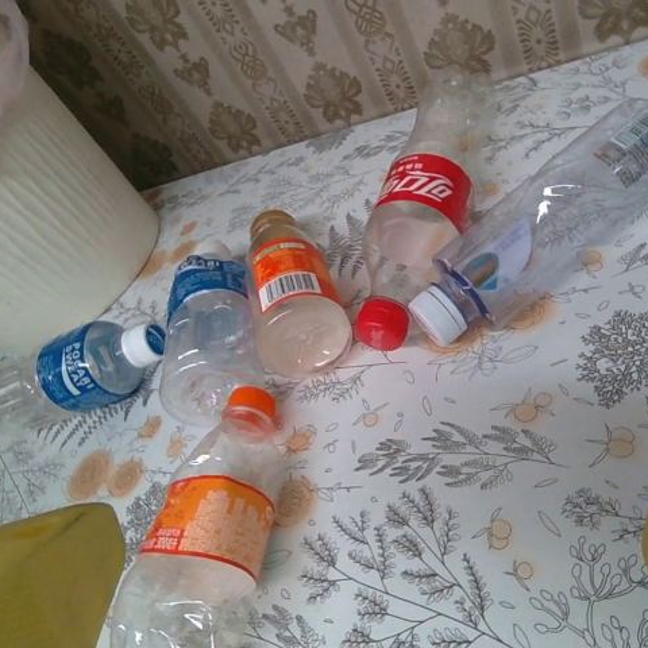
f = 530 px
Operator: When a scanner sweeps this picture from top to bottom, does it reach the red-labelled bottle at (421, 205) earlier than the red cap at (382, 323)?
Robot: Yes
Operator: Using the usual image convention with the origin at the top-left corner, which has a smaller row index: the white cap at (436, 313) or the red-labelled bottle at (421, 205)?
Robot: The red-labelled bottle
